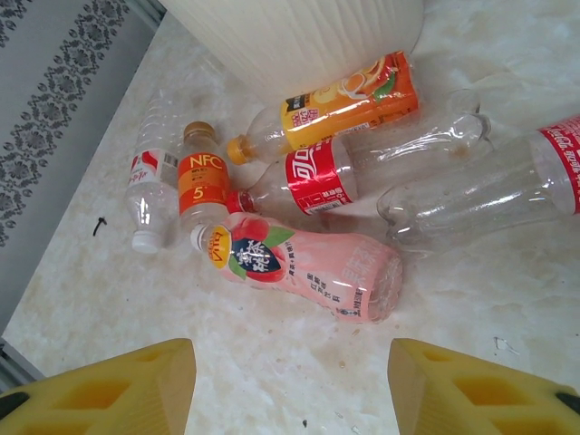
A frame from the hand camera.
Relative to the pink-labelled bottle at 349,274, the orange-label bottle at 202,172 in camera depth is farther.
Moving the orange-label bottle at 202,172 over to the pink-labelled bottle at 349,274 requires a horizontal shift in the frame to the right.
In this shot, the vertical image direction of the pink-labelled bottle at 349,274 with respect to the orange-label bottle at 202,172 is down.
